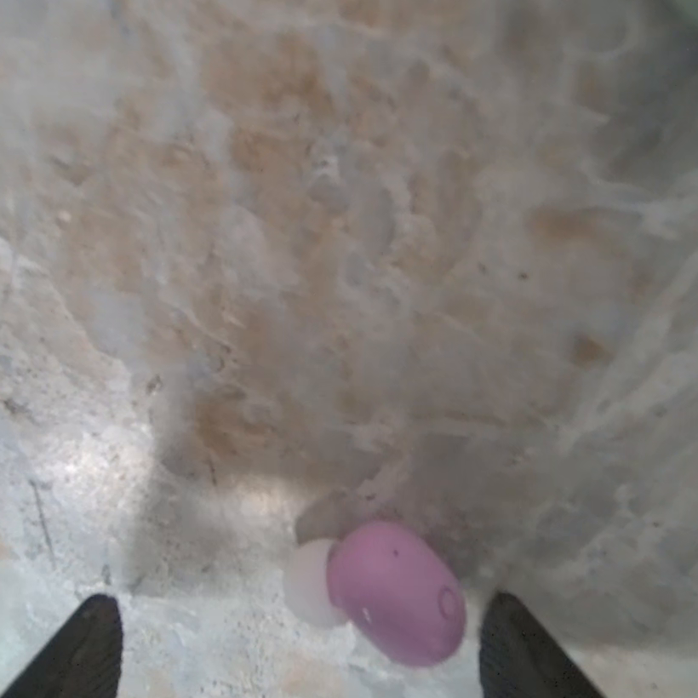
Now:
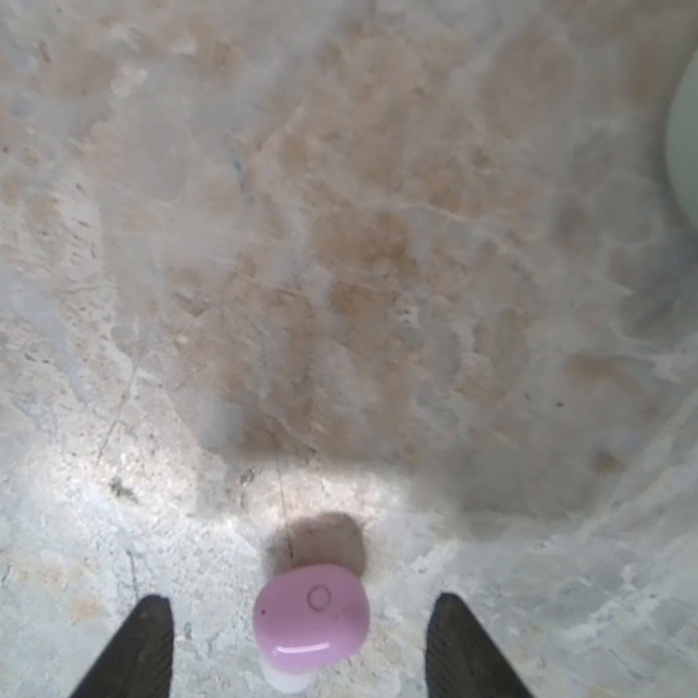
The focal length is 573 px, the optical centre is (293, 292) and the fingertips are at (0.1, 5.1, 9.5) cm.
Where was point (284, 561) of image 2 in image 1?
[206, 488]
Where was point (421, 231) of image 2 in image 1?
[334, 56]
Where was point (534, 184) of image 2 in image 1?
out of view
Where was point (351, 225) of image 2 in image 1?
[247, 53]
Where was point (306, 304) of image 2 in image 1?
[203, 161]
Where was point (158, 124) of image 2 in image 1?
out of view
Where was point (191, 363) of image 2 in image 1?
[77, 245]
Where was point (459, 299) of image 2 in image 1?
[388, 143]
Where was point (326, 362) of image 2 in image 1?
[233, 235]
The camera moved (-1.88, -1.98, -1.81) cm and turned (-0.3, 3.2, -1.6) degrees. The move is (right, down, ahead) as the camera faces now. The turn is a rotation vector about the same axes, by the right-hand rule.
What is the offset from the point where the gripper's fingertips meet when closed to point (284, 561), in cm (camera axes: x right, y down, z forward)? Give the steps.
Same point in image 1: (206, 488)
Lens distortion: small
Corrected for the turn = (206, 488) rotated by (0.3, -3.2, 1.6) degrees = (168, 484)
Shift in x = 168 - 284 = -116 px
Pixels from centre = 168 - 293 = -125 px
Depth = (focal length * move right - pixels from centre * move ahead) / shift = (573 * (-1.88) - (-125) * (-1.81)) / (-116) = (-1077.24 - 226.25) / (-116) = -1303.49 / (-116) = 11.2 cm
Right of the camera ~ -0.2 cm
Down from the camera ~ 4.9 cm
Offset = (right, down, depth) - fingertips = (-0.2, 4.9, 11.2) - (0.1, 5.1, 9.5) = (-0.3, -0.2, 1.7) cm
Is that point where the fingertips would close? no
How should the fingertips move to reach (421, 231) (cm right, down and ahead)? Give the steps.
Same point in image 1: (334, 56)
Lens distortion: small
Corrected for the turn = (334, 56) rotated by (0.3, -3.2, 1.6) degrees = (309, 54)
Shift in y = 54 - 231 = -177 px
Pixels from centre = 54 - 292 = -238 px
Depth = (focal length * move down - pixels from centre * move ahead) / shift = (573 * (-1.98) - (-238) * (-1.81)) / (-177) = (-1134.54 - 430.78) / (-177) = -1565.32 / (-177) = 8.8 cm
Right of the camera = (x - centre x) * depth / focal length = (421 - 293) * 8.8 / 573 = 2.0 cm
Down from the camera = (y - centre y) * depth / focal length = (231 - 292) * 8.8 / 573 = -0.9 cm
Offset = (right, down, depth) - fingertips = (2.0, -0.9, 8.8) - (0.1, 5.1, 9.5) = (1.9, -6.0, -0.7) cm
Is that point where the fingertips would close? no
